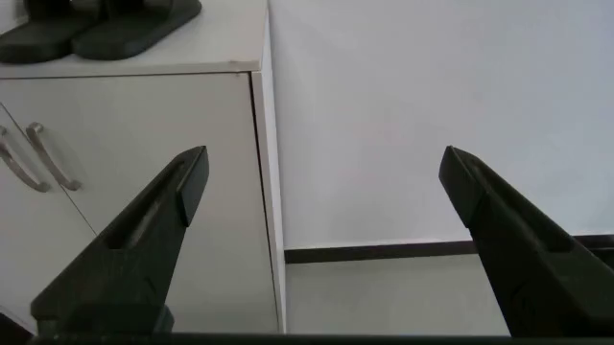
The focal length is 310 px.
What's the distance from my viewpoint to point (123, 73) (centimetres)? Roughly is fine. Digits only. 31
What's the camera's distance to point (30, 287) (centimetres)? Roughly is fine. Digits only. 57
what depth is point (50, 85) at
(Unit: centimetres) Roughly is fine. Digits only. 31
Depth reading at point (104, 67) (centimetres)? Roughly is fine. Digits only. 31
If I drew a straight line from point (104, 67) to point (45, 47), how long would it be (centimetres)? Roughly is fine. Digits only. 6
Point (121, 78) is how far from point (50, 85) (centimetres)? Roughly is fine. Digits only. 7
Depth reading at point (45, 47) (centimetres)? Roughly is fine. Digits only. 31
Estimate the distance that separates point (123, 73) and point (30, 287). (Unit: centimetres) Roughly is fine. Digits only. 52
